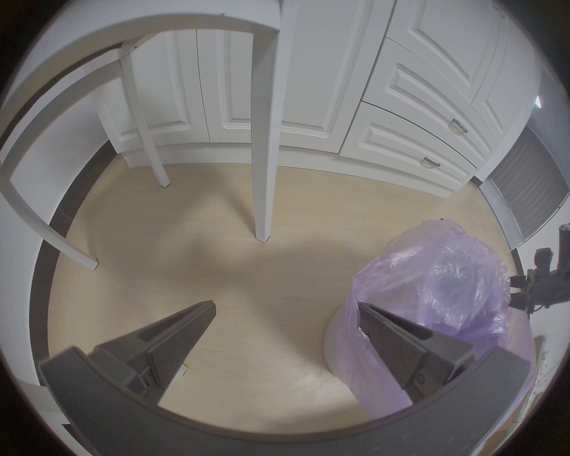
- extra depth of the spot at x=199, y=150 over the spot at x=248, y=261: 100 mm
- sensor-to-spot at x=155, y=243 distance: 311 mm
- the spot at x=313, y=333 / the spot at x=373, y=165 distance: 561 mm
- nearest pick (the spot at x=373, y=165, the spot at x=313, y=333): the spot at x=313, y=333
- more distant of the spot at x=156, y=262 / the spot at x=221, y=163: the spot at x=221, y=163
